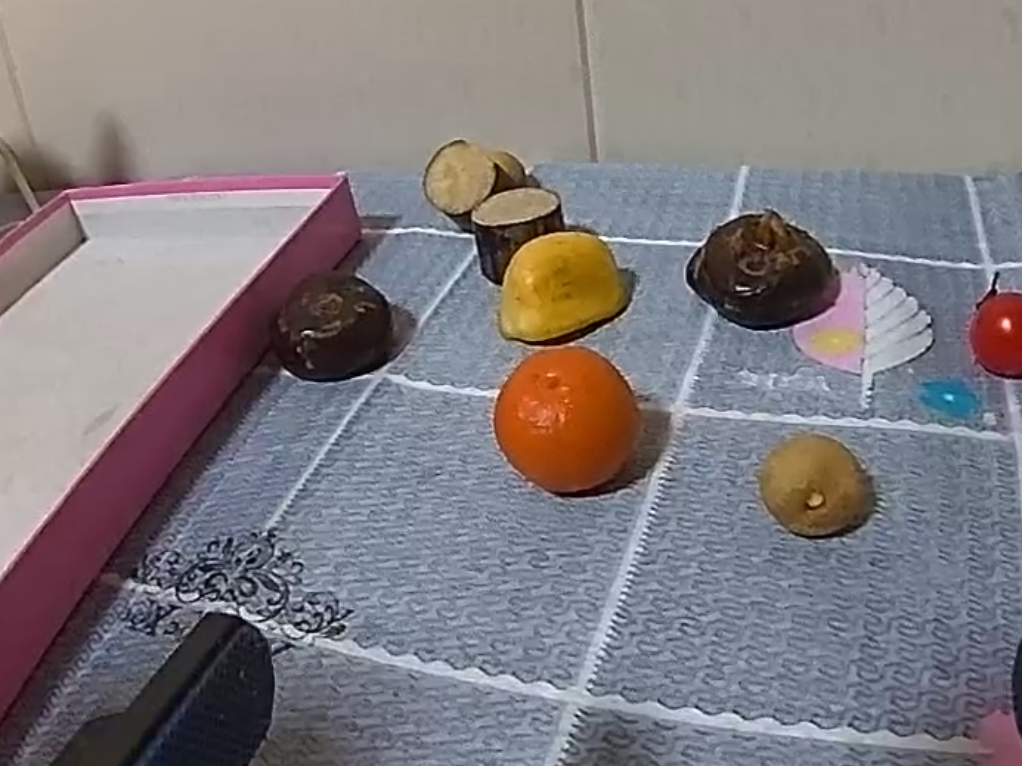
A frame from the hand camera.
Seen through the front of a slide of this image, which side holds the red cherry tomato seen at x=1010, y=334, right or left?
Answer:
right
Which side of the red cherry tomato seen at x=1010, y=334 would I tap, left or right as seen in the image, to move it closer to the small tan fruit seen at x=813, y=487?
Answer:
right
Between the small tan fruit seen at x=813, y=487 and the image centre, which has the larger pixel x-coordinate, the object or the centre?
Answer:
the object
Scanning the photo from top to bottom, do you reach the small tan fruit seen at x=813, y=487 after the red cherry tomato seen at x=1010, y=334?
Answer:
yes
